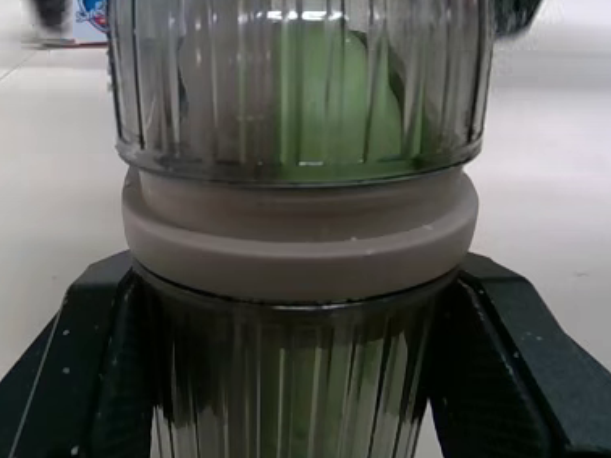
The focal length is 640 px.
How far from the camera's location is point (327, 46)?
0.060m

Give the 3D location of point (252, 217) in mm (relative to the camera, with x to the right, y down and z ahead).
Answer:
(-5, -1, 63)

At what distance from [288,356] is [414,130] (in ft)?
0.088

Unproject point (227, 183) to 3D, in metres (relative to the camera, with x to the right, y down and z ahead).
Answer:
(-0.008, -0.004, 0.062)

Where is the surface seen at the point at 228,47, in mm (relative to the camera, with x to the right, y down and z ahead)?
(-7, -17, 60)

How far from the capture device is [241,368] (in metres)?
0.070

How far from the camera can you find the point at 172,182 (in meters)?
0.065

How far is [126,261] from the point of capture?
0.078m

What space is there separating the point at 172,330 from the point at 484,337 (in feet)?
0.112

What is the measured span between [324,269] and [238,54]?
22 millimetres

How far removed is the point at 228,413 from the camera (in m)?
0.074

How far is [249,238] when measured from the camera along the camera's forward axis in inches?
2.53

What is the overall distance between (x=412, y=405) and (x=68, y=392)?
0.043 meters

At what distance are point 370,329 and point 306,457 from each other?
0.020 metres

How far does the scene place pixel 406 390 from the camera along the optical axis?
0.078 metres

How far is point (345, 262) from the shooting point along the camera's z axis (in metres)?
0.064

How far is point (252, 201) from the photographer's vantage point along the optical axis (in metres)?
0.063
